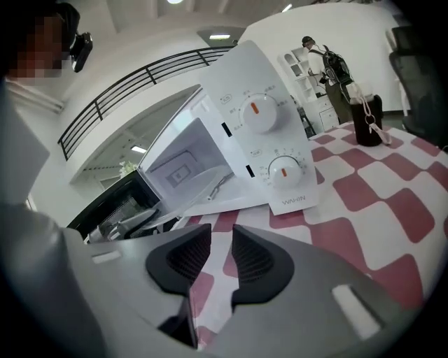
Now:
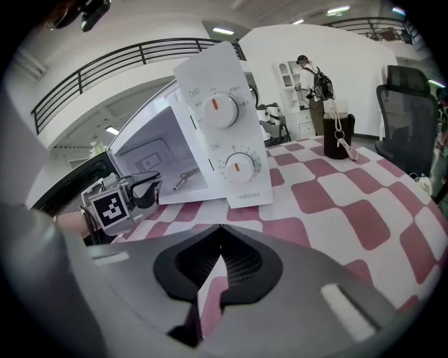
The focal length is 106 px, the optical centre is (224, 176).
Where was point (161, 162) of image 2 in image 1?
[190, 173]
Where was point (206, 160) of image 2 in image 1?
[243, 167]
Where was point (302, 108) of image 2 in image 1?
[318, 95]
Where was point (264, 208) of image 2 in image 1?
[309, 211]
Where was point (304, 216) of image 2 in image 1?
[351, 215]
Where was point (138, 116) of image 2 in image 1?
[165, 132]
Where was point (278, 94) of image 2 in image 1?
[290, 85]
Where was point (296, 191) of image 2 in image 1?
[338, 188]
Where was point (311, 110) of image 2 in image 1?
[329, 95]
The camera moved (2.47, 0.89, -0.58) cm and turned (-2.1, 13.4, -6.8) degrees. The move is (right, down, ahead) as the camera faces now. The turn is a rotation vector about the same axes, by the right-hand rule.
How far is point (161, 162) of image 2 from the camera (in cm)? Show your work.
Match in image 1: (190, 173)
Lens distortion: too large to triangulate
Depth by eye ~ 44.7 cm
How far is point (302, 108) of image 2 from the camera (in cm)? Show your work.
Match in image 1: (318, 95)
Lens distortion: too large to triangulate
Depth by eye ~ 171.4 cm
